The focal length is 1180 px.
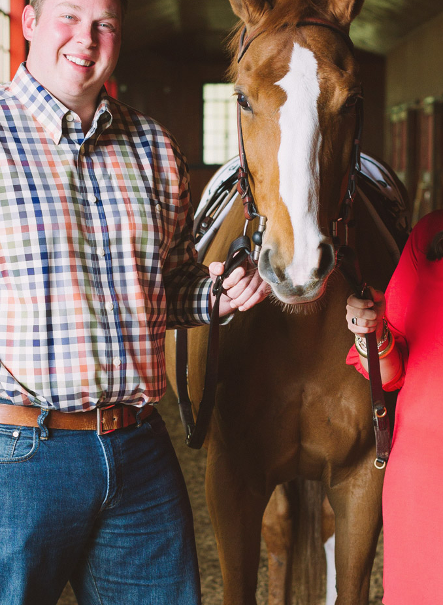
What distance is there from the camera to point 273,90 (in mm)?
1997

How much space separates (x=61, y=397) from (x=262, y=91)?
2.03 ft

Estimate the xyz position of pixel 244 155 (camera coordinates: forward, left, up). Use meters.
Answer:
(2.10, -0.04, 0.26)

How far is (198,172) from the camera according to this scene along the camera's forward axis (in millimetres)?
22915

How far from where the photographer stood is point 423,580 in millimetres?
1978

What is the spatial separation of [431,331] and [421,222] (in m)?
0.26

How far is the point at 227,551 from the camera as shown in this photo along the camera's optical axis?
8.30 feet

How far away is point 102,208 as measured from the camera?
75.9 inches

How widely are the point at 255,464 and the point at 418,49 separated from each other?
663 inches

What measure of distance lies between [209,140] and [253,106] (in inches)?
896

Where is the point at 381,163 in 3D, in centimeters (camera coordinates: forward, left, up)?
(345, -47, 40)

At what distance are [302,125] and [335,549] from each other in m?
1.02

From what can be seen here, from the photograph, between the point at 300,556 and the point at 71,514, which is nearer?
the point at 71,514

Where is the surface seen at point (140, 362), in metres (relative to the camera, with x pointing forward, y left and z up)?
(1.93, 0.13, -0.10)

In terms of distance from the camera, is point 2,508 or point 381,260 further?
point 381,260

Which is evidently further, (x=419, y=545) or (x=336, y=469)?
(x=336, y=469)

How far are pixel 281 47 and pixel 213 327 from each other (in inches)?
20.0

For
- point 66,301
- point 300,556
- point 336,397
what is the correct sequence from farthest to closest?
point 300,556 → point 336,397 → point 66,301

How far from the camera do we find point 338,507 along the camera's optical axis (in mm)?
2503

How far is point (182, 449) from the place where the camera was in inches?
252

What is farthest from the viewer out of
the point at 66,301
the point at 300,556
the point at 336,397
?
the point at 300,556

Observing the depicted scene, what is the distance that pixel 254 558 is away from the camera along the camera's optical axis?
2.55 meters

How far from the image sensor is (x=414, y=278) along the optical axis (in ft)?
6.86
